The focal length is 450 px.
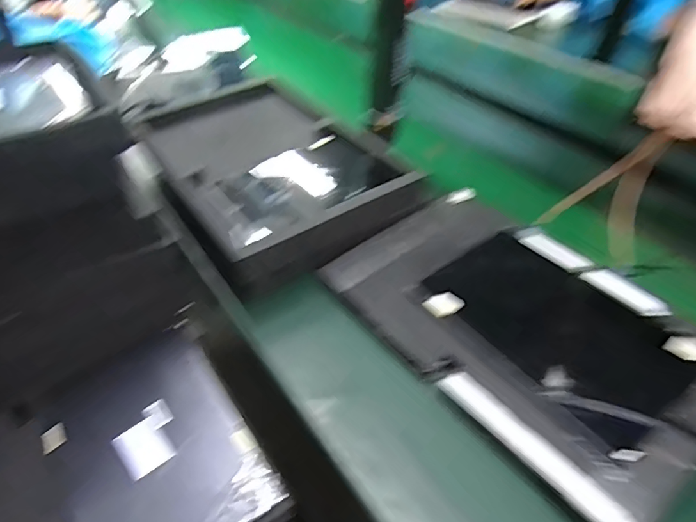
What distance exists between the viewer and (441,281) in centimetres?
53.7

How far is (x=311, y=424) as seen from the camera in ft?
1.467

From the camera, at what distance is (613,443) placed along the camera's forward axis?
0.401m

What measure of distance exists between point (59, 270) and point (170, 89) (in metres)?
0.561

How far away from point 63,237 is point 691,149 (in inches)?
33.15

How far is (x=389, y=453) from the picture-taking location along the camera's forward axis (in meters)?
0.434

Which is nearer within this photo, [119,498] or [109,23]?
[119,498]

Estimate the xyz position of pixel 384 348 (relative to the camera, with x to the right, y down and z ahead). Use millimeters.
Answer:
(39, 95, 494)

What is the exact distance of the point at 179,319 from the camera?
561 millimetres

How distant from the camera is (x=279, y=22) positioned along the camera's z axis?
1529 mm

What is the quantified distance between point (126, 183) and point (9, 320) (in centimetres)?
17.0

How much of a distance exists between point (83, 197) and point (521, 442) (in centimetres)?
45.0

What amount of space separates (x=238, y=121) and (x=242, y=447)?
573mm

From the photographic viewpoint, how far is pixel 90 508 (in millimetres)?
408

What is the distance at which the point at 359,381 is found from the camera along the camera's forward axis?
47.8 centimetres

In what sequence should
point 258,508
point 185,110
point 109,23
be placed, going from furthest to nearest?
point 109,23, point 185,110, point 258,508

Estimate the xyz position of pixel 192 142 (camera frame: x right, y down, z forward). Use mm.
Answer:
(-278, -210, 793)

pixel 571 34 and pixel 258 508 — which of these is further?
pixel 571 34

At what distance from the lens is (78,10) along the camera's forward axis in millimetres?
1153

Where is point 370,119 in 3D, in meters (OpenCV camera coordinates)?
(0.035, -0.228, 0.739)

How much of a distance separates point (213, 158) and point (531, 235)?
1.813 ft

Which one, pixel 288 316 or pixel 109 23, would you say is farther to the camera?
pixel 109 23

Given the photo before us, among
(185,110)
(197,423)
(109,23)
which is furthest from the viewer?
(109,23)
